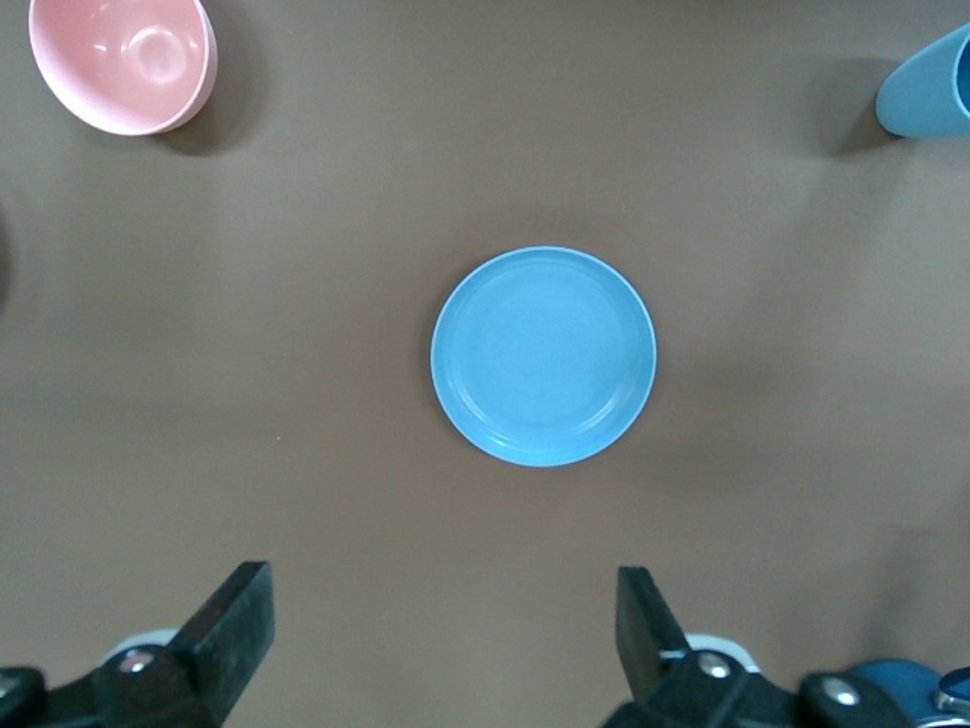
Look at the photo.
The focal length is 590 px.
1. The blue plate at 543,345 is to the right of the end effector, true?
yep
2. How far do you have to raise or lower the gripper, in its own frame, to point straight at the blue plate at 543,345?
3.6 cm up
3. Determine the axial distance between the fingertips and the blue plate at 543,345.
37.9 cm
